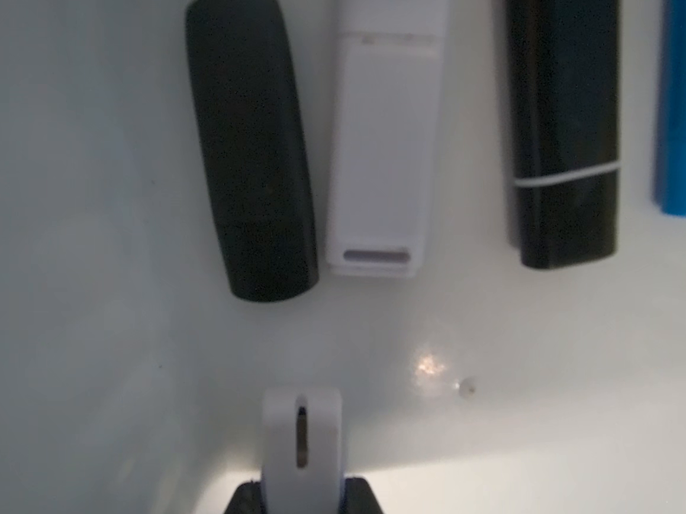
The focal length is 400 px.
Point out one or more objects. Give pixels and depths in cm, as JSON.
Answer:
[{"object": "box floor", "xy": [153, 184], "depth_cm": 7.6}, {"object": "white drive", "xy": [383, 97], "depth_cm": 7.2}, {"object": "glossy black drive", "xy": [563, 86], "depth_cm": 7.4}, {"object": "matte black drive", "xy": [250, 145], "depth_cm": 7.0}, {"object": "pale grey usb flash drive", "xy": [300, 446], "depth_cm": 8.2}]

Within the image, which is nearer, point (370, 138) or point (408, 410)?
point (370, 138)

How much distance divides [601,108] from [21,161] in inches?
4.22

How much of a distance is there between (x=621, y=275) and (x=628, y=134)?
29mm

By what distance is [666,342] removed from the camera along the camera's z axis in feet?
0.325

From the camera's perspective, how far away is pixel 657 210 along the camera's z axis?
0.289 feet

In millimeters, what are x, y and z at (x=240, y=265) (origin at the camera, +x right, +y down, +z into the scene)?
(-21, 2, 78)

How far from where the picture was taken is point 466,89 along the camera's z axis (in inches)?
3.03

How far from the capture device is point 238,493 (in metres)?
0.087

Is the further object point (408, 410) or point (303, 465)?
point (408, 410)

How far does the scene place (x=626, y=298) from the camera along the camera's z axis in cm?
9.5

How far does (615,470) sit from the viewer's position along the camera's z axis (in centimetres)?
11.1

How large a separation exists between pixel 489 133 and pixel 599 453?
0.275ft

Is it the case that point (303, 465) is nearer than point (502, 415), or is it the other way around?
point (303, 465)

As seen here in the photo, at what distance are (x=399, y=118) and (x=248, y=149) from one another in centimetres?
2.8

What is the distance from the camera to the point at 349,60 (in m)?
0.070

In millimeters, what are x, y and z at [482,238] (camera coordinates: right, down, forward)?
(29, -4, 87)

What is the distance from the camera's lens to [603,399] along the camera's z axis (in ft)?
0.341
